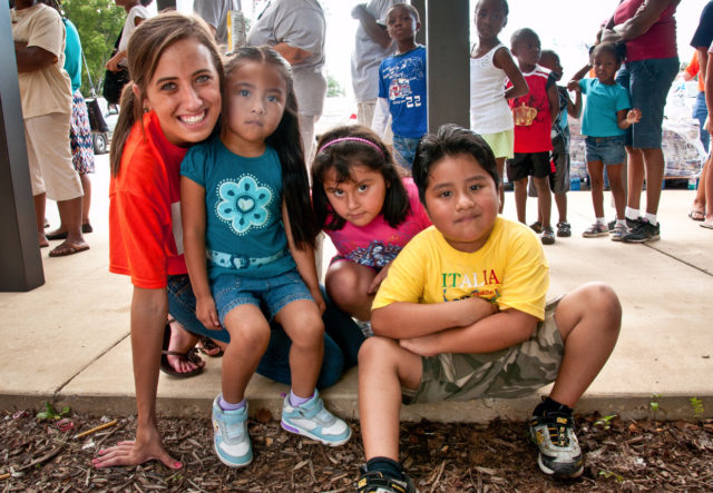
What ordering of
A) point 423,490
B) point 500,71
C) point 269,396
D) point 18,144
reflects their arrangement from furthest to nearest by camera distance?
point 500,71, point 18,144, point 269,396, point 423,490

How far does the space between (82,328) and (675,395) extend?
2563 millimetres

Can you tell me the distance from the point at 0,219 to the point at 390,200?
2.63 metres

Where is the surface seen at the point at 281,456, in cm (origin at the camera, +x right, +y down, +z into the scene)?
(-25, 70, 186)

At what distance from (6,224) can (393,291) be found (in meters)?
2.78

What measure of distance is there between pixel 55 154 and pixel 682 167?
6.90 m

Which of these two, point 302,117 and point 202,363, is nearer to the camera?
point 202,363

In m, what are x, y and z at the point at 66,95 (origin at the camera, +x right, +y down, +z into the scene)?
(-2.19, -1.14, 4.19)

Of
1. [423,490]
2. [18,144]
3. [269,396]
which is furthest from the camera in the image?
[18,144]

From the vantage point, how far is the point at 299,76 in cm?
382

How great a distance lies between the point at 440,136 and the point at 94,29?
36.6 m

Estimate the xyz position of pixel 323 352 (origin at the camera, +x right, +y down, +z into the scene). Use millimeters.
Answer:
(-115, 371, 1948)

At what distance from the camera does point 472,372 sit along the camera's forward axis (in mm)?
1799

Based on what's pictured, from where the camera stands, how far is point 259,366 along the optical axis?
2121 millimetres

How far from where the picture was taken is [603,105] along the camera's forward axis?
4359 mm

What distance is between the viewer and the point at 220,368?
2.26 metres

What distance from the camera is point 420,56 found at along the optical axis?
13.6 feet

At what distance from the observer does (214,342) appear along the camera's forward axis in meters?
2.29

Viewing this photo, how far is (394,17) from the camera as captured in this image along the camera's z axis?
4137 mm

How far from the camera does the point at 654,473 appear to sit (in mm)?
1673

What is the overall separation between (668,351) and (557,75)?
409cm

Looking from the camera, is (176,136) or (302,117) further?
(302,117)
